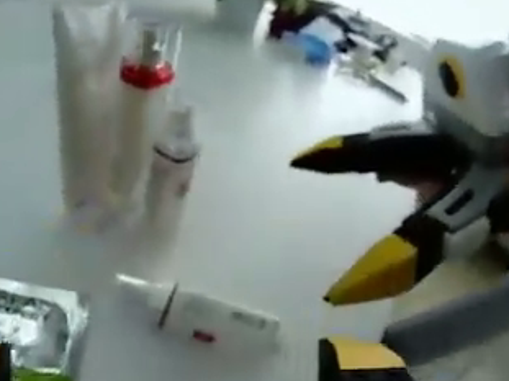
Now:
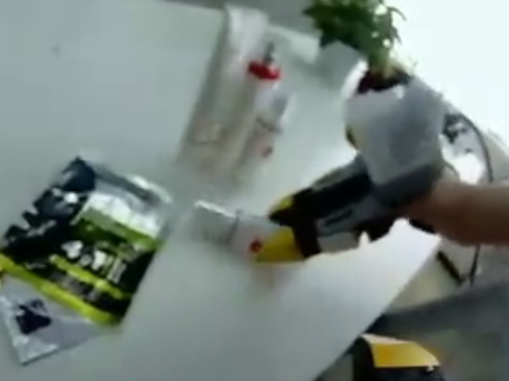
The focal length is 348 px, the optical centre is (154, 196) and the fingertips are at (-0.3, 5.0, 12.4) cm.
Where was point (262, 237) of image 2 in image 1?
[204, 327]
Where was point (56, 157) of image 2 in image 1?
out of view
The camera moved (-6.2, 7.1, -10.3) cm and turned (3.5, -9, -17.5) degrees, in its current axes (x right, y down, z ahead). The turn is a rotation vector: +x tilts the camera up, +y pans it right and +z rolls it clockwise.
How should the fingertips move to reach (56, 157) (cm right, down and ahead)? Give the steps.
Match in image 1: out of view, so can't triangulate
Depth by eye ≈ 34.7 cm
Right of the camera ≈ -10.1 cm
Down from the camera ≈ -4.0 cm
From the fingertips = (right, down, depth) − fingertips = (-10.1, -4.0, 34.7) − (-0.3, 5.0, 12.4) = (-9.8, -9.0, 22.3) cm
Is that point where the fingertips would close? no
